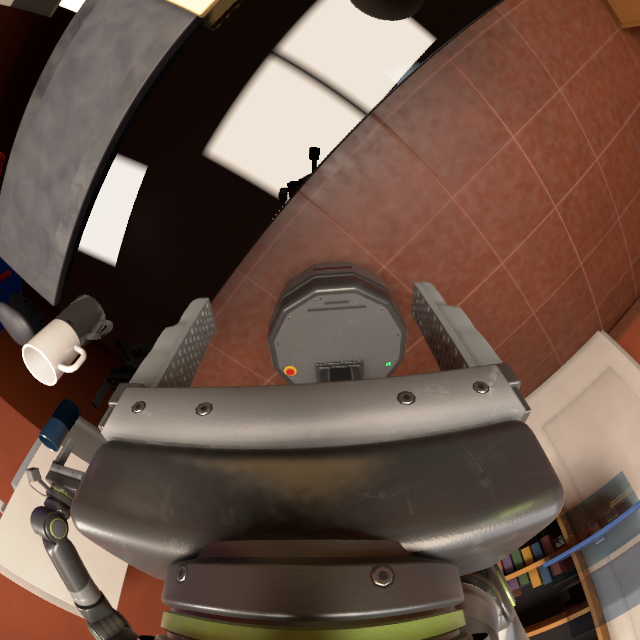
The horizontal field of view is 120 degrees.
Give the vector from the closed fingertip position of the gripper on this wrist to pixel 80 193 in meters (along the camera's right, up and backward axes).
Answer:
(-0.320, 0.164, -0.134)

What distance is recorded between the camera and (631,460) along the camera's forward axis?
839 millimetres

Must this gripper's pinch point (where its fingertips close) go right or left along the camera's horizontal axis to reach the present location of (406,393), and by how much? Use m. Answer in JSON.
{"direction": "right", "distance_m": 0.026}

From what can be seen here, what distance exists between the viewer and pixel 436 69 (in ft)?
2.596

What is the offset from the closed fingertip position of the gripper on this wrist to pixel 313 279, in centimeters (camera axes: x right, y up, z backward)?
(-1.7, 13.0, -86.8)

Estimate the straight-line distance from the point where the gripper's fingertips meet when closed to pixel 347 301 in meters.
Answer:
0.833

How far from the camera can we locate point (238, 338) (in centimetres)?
137.1

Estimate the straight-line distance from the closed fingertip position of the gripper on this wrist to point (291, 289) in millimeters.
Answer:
922

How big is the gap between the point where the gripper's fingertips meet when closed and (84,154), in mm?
383

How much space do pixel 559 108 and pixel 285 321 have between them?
1.504 m

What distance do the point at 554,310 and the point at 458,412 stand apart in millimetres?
1778

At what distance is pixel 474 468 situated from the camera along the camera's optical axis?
0.050 metres

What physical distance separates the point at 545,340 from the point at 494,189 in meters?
0.968

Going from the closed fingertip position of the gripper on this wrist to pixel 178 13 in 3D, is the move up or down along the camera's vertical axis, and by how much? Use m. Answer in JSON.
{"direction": "up", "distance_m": 0.345}

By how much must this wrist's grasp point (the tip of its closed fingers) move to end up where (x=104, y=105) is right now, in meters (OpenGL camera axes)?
(-0.262, 0.258, -0.079)

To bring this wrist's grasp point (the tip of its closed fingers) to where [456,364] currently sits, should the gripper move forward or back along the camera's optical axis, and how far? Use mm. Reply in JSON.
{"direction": "back", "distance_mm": 58}

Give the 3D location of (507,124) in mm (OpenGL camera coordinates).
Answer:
(750, 782, -879)

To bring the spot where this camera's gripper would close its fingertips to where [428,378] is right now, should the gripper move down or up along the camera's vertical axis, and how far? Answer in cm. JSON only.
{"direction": "down", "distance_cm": 2.3}

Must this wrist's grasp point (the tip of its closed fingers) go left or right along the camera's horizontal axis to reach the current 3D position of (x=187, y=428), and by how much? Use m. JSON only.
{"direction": "left", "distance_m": 0.027}

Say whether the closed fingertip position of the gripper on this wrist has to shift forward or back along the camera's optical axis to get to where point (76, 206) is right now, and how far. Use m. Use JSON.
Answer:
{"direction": "forward", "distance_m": 0.142}
